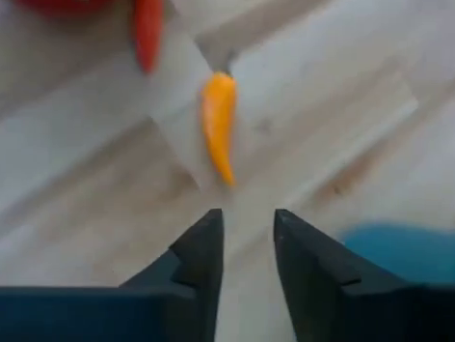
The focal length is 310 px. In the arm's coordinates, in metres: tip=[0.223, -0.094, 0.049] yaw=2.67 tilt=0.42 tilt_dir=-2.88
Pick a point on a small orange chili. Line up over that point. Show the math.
Small orange chili: pixel (219, 126)
Where the gripper would land: (207, 198)
Gap right in the picture ≈ 0.004 m
Gap up in the picture ≈ 0.038 m
Picture right, in the arm's axes = (cos(yaw), sin(yaw)) = (cos(2.67), sin(2.67)) = (-0.891, 0.454)
Picture up, in the arm's axes = (-sin(yaw), cos(yaw)) = (-0.454, -0.891)
Move = gap right × picture right + gap up × picture up = 0.004 × (-0.891, 0.454) + 0.038 × (-0.454, -0.891) = (-0.021, -0.032) m
New position = tip + move = (0.223, -0.094) + (-0.021, -0.032) = (0.202, -0.126) m
Distance to move = √((-0.021)² + (-0.032)²) = 0.038 m
Lined up before moving (within 0.02 m)? 0.038 ≥ 0.02, so no
